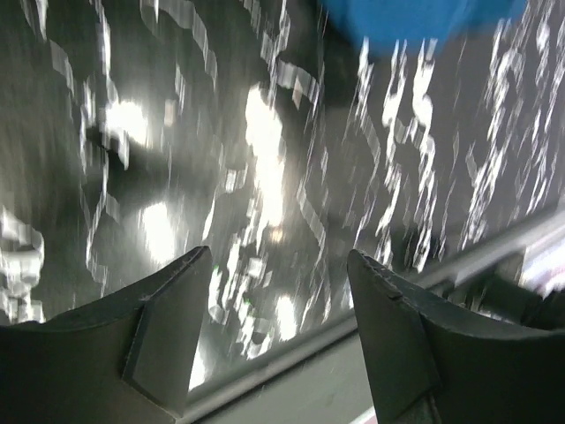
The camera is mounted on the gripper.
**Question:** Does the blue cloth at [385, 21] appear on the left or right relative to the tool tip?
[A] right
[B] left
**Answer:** A

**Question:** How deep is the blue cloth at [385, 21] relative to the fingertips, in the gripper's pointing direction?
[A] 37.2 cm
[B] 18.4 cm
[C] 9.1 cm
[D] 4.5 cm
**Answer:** B

